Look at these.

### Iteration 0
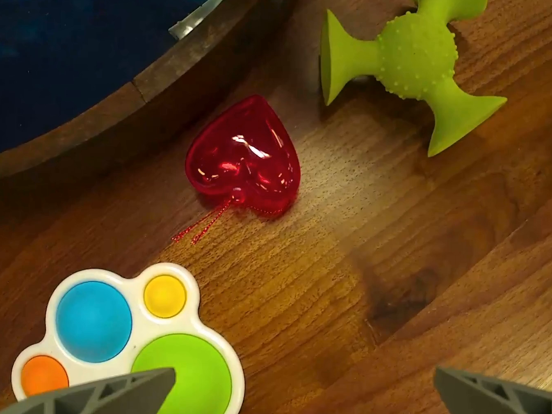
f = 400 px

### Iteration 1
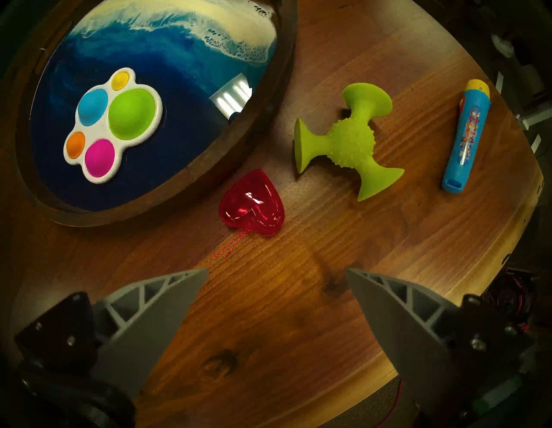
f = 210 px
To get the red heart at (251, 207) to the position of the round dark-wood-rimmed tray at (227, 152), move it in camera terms 1.8 centimetres left, 4.5 centimetres up and 2.6 centimetres back.
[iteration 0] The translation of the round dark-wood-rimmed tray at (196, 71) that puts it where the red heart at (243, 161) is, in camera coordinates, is 2.2 centimetres right, 4.2 centimetres down and 2.1 centimetres forward.
